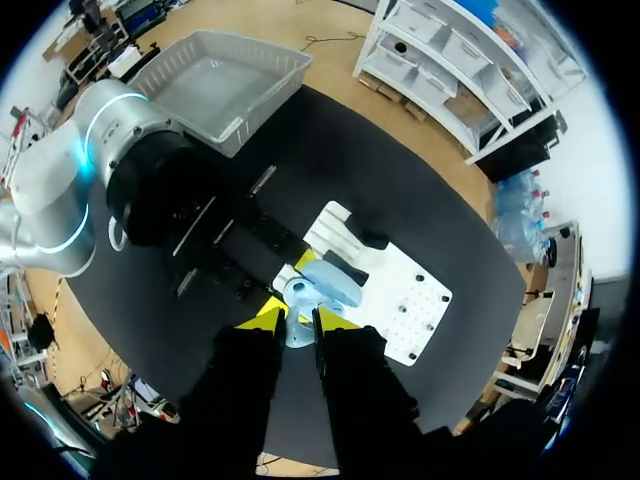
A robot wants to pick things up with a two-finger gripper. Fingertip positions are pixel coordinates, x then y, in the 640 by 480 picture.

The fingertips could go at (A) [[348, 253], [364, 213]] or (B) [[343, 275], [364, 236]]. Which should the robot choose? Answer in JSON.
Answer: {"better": "A", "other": "finger_hits_object"}

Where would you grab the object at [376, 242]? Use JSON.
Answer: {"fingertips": [[353, 248], [367, 222]]}

